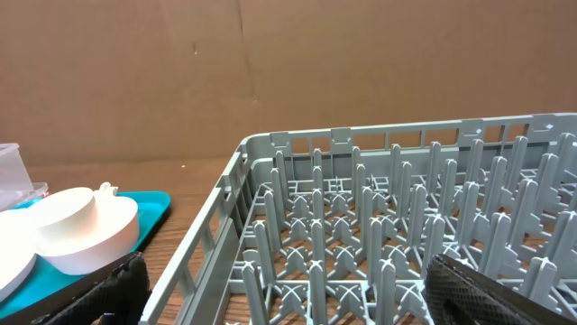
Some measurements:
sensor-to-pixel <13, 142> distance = 28 in.
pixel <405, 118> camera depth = 23 in.
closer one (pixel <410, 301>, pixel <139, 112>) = Pixel <410, 301>.
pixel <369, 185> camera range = 17 in.
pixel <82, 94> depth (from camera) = 25 in.
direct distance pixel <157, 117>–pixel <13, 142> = 16 in.
